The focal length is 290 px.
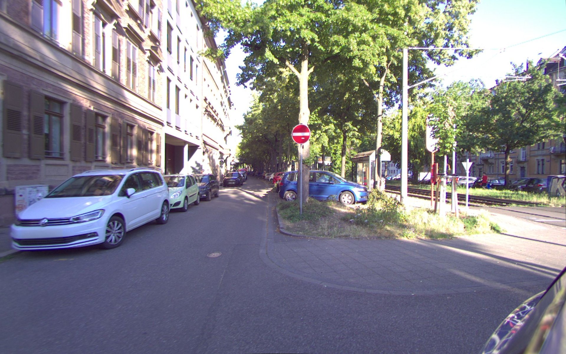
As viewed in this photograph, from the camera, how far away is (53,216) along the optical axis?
5.44 m

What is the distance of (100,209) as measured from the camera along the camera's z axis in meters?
5.82

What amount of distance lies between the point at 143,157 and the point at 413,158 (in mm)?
28605

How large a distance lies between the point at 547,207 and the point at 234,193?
656 inches

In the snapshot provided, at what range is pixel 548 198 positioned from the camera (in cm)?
1583

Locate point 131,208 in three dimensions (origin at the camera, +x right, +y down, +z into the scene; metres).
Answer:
(-3.44, 0.78, 6.83)

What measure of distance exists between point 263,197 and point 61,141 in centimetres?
1036

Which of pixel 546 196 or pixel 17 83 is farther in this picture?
pixel 546 196

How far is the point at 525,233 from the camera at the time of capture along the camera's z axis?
7.54 meters

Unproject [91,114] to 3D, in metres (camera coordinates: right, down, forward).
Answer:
(-7.51, -2.29, 11.73)

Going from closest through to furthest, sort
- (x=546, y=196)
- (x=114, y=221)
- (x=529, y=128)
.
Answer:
(x=114, y=221)
(x=546, y=196)
(x=529, y=128)

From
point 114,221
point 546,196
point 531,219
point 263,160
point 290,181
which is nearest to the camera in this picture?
point 114,221

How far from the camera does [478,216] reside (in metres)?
8.69

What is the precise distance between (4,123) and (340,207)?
10354 millimetres

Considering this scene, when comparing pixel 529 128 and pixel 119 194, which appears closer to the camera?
pixel 119 194

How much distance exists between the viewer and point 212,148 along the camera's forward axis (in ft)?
126

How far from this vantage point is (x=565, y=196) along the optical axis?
15.8 m

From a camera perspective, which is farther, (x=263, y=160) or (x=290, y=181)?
(x=263, y=160)

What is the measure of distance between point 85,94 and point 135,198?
22.8 ft

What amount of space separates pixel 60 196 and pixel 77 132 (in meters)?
5.70

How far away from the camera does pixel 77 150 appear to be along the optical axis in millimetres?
10888

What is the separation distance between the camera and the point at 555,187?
17155 mm

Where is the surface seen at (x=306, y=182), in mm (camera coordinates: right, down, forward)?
(1077, 339, 11450)
